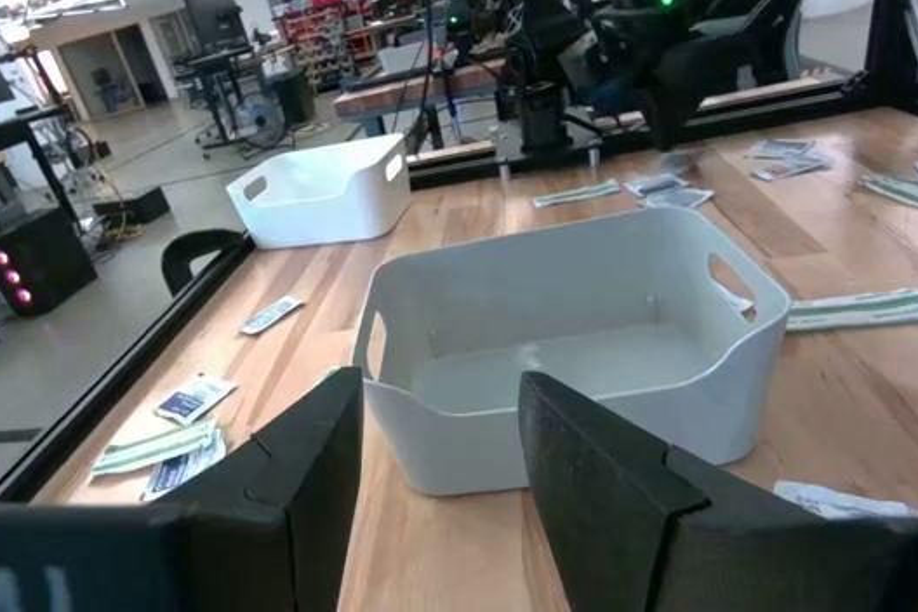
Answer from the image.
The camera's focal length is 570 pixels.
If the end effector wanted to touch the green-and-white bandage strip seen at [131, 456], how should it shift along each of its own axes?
left by 7.9 inches, down by 7.0 inches, forward by 9.2 inches
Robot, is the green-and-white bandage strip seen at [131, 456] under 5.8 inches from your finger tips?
nope
